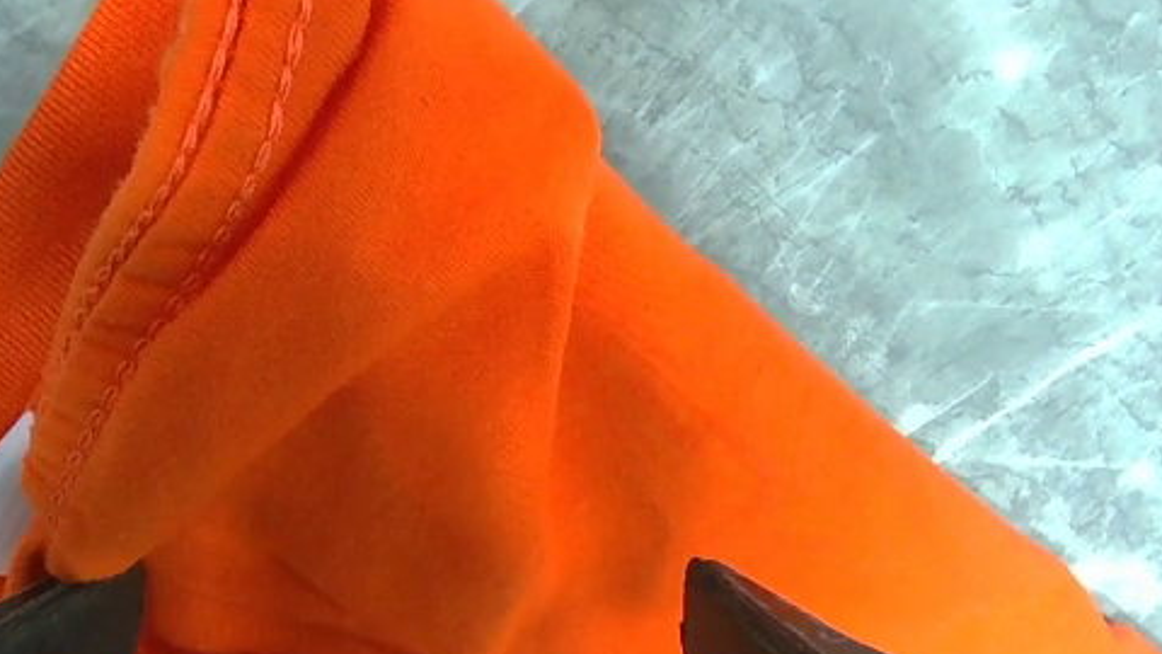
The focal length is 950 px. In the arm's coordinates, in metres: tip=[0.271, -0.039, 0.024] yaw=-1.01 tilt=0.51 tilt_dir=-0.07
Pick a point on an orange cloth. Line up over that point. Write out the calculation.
Orange cloth: pixel (412, 410)
Going straight down, the gripper lands at: (404, 571)
Offset right in the image ≈ 0.001 m
Offset up in the image ≈ 0.029 m
Image right, in the arm's axes = (cos(yaw), sin(yaw)) = (cos(-1.01), sin(-1.01)) = (0.532, -0.847)
Image up, in the arm's axes = (-sin(yaw), cos(yaw)) = (0.847, 0.532)
Move = offset right × image right + offset up × image up = 0.001 × (0.532, -0.847) + 0.029 × (0.847, 0.532) = (0.025, 0.015) m
Target = tip + move = (0.271, -0.039) + (0.025, 0.015) = (0.296, -0.024) m
Length of the move = √(0.025² + 0.015²) = 0.029 m
Lined up before the move (within 0.02 m)? 0.029 ≥ 0.02, so no
